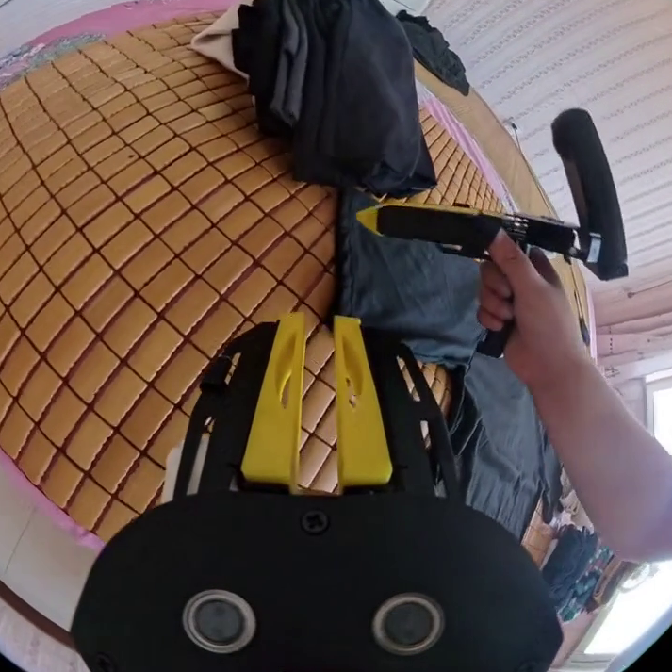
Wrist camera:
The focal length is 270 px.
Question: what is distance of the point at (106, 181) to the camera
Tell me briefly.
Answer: Roughly 15.9 centimetres from the viewpoint.

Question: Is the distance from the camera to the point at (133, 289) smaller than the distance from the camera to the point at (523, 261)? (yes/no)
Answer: No.

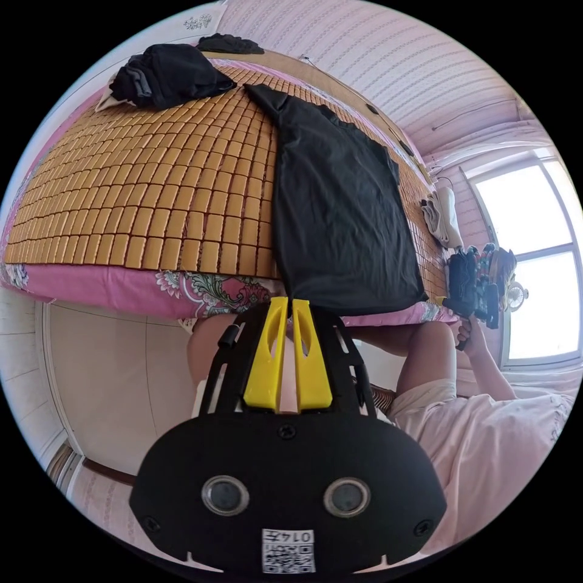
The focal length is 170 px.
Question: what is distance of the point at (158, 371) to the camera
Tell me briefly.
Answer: Roughly 55.2 centimetres from the viewpoint.

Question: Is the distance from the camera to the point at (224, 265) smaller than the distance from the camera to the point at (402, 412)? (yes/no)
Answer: Yes.

